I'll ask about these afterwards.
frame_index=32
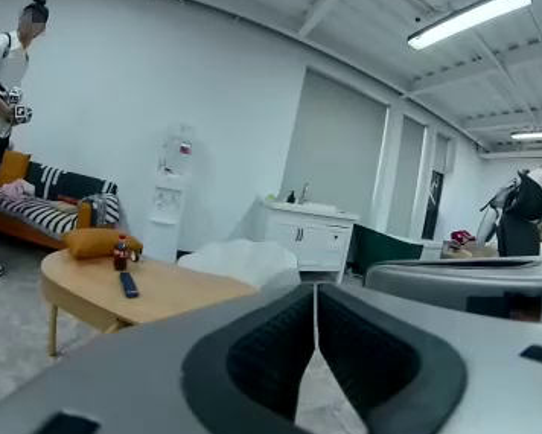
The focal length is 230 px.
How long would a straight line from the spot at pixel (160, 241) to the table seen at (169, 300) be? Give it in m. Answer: 1.26
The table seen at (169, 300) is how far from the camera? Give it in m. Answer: 0.85
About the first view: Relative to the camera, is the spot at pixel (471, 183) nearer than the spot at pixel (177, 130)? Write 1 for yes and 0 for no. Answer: 0
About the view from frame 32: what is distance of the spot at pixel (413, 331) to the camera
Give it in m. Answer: 0.06
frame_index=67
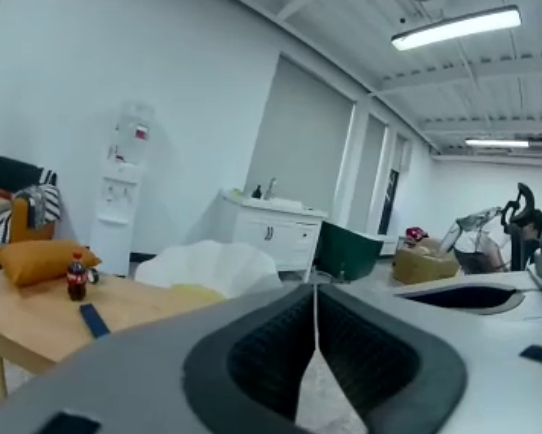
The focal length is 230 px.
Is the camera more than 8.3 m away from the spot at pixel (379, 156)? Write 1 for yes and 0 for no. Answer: 0
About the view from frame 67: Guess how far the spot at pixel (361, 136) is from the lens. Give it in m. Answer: 3.10
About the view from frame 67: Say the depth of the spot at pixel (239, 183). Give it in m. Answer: 2.31
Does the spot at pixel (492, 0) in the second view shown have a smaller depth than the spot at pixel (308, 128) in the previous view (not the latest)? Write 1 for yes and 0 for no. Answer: 1
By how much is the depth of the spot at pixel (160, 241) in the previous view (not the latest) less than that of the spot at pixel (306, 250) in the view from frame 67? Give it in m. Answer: 0.37
